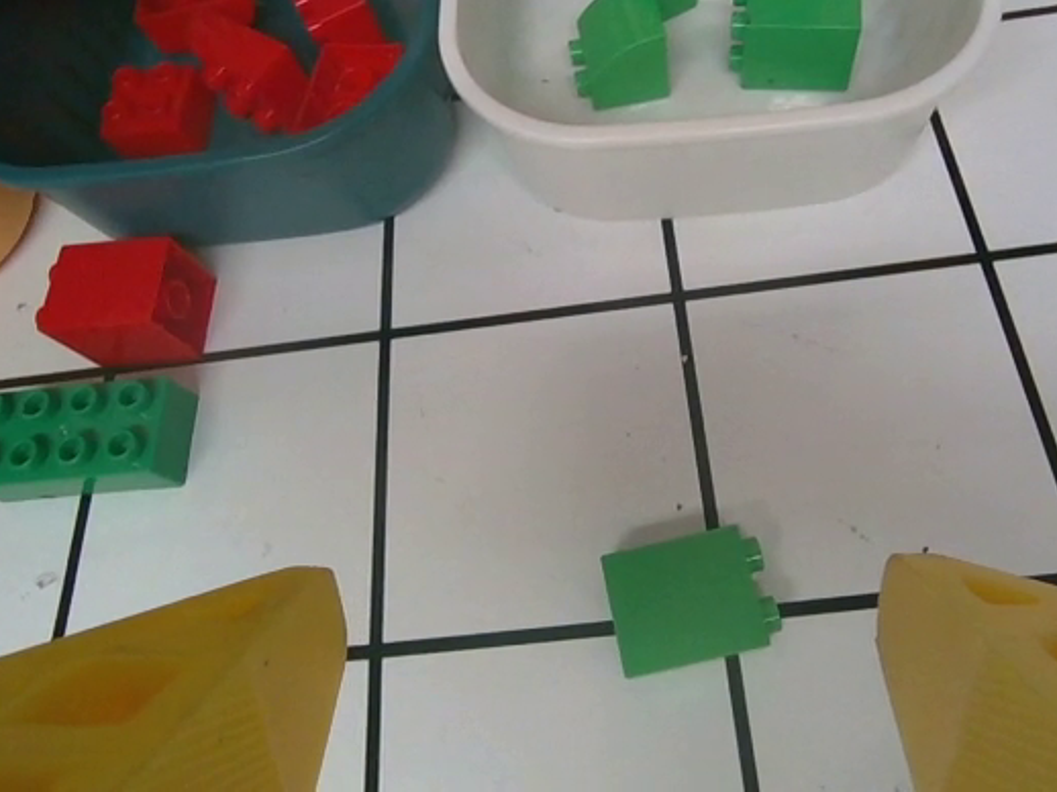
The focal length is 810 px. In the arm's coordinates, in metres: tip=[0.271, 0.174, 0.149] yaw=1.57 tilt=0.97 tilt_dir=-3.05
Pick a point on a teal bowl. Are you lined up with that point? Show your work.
Teal bowl: pixel (205, 190)
Spot straight below the gripper: (674, 688)
Gap right in the picture ~ -0.133 m
Gap up in the picture ~ 0.137 m
Picture right, in the arm's axes = (cos(yaw), sin(yaw)) = (cos(1.57), sin(1.57)) = (0.001, 1.000)
Picture up, in the arm's axes = (-sin(yaw), cos(yaw)) = (-1.000, 0.001)
Move = gap right * picture right + gap up * picture up = -0.133 * (0.001, 1.000) + 0.137 * (-1.000, 0.001) = (-0.137, -0.133) m
Goal = tip + move = (0.271, 0.174) + (-0.137, -0.133) = (0.134, 0.041) m
Length of the move = sqrt((-0.137)**2 + (-0.133)**2) = 0.191 m
Lined up (within 0.02 m)? 0.191 >= 0.02, so no
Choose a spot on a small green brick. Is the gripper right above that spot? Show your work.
Small green brick: pixel (686, 597)
Spot straight below the gripper: (674, 688)
Gap right in the picture ~ 0.005 m
Gap up in the picture ~ 0.021 m
Picture right, in the arm's axes = (cos(yaw), sin(yaw)) = (cos(1.57), sin(1.57)) = (0.001, 1.000)
Picture up, in the arm's axes = (-sin(yaw), cos(yaw)) = (-1.000, 0.001)
Move = gap right * picture right + gap up * picture up = 0.005 * (0.001, 1.000) + 0.021 * (-1.000, 0.001) = (-0.021, 0.005) m
Goal = tip + move = (0.271, 0.174) + (-0.021, 0.005) = (0.250, 0.179) m
Length of the move = sqrt((-0.021)**2 + 0.005**2) = 0.022 m
Lined up (within 0.02 m)? 0.022 >= 0.02, so no
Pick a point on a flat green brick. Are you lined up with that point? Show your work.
Flat green brick: pixel (76, 435)
Spot straight below the gripper: (674, 688)
Gap right in the picture ~ -0.177 m
Gap up in the picture ~ 0.070 m
Picture right, in the arm's axes = (cos(yaw), sin(yaw)) = (cos(1.57), sin(1.57)) = (0.001, 1.000)
Picture up, in the arm's axes = (-sin(yaw), cos(yaw)) = (-1.000, 0.001)
Move = gap right * picture right + gap up * picture up = -0.177 * (0.001, 1.000) + 0.070 * (-1.000, 0.001) = (-0.070, -0.177) m
Goal = tip + move = (0.271, 0.174) + (-0.070, -0.177) = (0.201, -0.003) m
Length of the move = sqrt((-0.070)**2 + (-0.177)**2) = 0.190 m
Lined up (within 0.02 m)? 0.190 >= 0.02, so no
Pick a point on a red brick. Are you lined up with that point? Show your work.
Red brick: pixel (127, 299)
Spot straight below the gripper: (674, 688)
Gap right in the picture ~ -0.166 m
Gap up in the picture ~ 0.112 m
Picture right, in the arm's axes = (cos(yaw), sin(yaw)) = (cos(1.57), sin(1.57)) = (0.001, 1.000)
Picture up, in the arm's axes = (-sin(yaw), cos(yaw)) = (-1.000, 0.001)
Move = gap right * picture right + gap up * picture up = -0.166 * (0.001, 1.000) + 0.112 * (-1.000, 0.001) = (-0.112, -0.166) m
Goal = tip + move = (0.271, 0.174) + (-0.112, -0.166) = (0.159, 0.008) m
Length of the move = sqrt((-0.112)**2 + (-0.166)**2) = 0.200 m
Lined up (within 0.02 m)? 0.200 >= 0.02, so no
